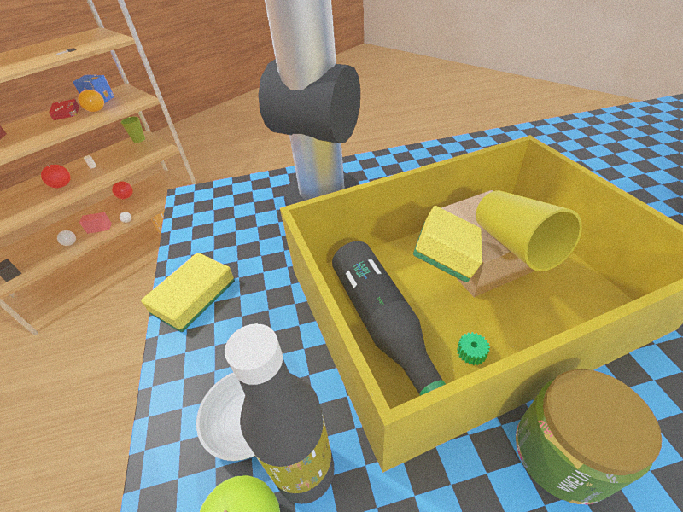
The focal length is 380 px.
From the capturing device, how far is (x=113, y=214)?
1.53 meters

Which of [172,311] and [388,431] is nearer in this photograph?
[388,431]

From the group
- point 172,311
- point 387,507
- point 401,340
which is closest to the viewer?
point 387,507

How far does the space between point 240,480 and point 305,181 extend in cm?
42.5

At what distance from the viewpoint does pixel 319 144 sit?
55.6cm

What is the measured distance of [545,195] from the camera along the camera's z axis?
574 millimetres

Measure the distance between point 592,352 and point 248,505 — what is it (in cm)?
35.3

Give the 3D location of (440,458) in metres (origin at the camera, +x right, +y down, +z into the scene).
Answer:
(0.099, 0.203, 0.377)

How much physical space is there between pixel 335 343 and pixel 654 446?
0.27 m

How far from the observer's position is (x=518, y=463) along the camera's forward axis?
1.213 ft

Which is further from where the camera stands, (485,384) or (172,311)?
(172,311)

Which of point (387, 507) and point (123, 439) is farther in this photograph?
point (123, 439)

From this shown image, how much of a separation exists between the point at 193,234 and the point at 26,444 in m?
1.00

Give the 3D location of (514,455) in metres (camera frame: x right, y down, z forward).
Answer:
(0.172, 0.199, 0.375)

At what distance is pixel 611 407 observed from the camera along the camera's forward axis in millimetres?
310

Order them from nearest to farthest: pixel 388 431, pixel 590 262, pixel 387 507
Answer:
pixel 388 431 < pixel 387 507 < pixel 590 262

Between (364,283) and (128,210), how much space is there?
141.8 centimetres

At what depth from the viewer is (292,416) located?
251mm

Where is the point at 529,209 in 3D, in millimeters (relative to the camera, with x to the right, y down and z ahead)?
(206, -51, 412)

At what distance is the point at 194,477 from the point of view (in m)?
0.38

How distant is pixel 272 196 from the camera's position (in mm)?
712

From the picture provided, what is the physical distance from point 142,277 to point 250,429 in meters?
1.50

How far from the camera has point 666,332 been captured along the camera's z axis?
45.0 centimetres
